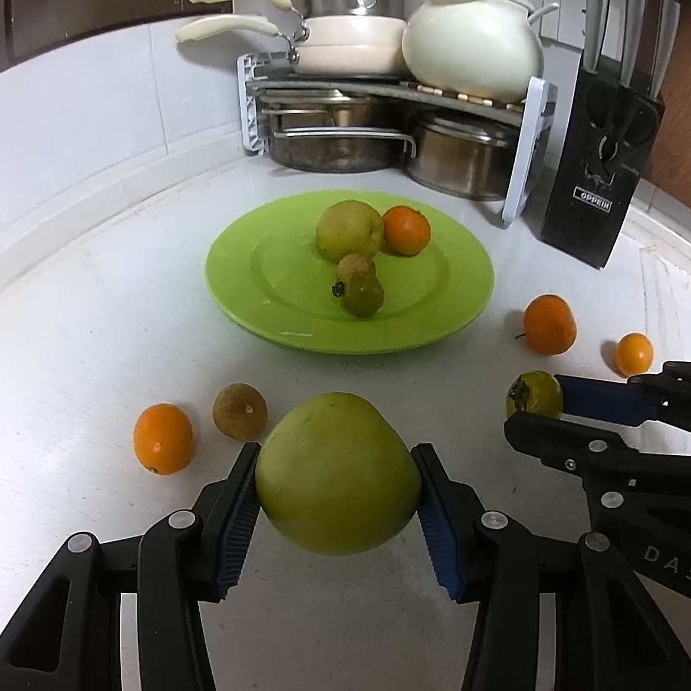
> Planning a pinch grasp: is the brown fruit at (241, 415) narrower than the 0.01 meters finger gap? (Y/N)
N
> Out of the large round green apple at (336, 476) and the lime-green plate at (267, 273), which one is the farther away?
lime-green plate
